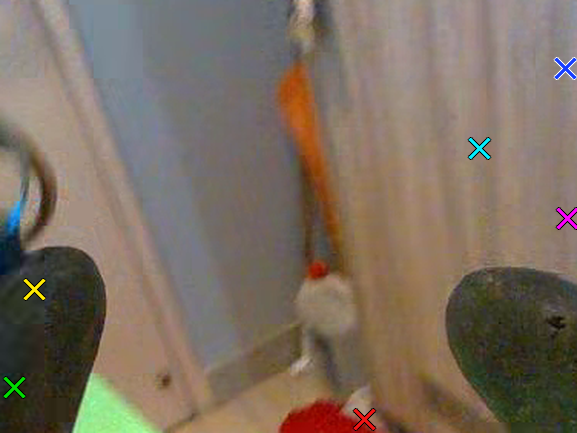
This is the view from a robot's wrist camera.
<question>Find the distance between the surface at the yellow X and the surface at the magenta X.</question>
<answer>about 0.552 m</answer>
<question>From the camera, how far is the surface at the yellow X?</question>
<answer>about 0.082 m</answer>
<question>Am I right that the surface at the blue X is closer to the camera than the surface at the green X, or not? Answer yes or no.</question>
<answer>no</answer>
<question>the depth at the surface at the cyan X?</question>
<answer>about 0.618 m</answer>
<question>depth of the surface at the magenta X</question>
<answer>about 0.559 m</answer>
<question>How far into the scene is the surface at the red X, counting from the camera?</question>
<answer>about 1.081 m</answer>
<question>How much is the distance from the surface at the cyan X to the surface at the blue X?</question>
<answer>about 0.130 m</answer>
